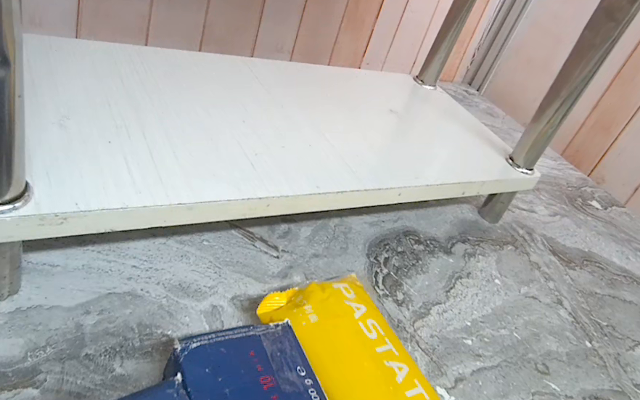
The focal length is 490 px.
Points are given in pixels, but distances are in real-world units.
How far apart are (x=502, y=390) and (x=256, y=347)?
19.0 cm

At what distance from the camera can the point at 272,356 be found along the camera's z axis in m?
0.261

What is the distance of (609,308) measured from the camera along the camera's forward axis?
1.559 feet

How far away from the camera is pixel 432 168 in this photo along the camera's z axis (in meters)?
0.416

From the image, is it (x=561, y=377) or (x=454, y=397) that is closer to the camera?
(x=454, y=397)

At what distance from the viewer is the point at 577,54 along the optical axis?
435 mm

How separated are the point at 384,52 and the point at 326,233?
1.428 feet

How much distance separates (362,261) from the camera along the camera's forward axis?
0.398 metres

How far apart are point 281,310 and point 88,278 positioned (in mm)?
119

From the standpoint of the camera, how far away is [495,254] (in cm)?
47.7

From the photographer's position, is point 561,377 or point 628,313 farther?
point 628,313

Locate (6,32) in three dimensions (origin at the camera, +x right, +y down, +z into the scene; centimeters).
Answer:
(-12.5, -6.2, 18.7)

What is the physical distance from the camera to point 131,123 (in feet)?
1.030

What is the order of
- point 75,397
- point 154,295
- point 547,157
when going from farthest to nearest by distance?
point 547,157, point 154,295, point 75,397

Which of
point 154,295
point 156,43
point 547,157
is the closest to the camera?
point 154,295

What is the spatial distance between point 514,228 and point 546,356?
16.5 centimetres

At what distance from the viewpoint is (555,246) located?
531 mm

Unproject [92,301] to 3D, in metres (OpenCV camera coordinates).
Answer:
(-0.133, 0.055, 0.286)

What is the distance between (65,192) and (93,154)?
0.036 m

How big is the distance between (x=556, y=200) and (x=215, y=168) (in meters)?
0.477

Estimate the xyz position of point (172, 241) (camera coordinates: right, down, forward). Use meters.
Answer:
(-0.104, 0.027, 0.341)

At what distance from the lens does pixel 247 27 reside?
1.976 ft

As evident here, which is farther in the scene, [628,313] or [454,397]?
[628,313]
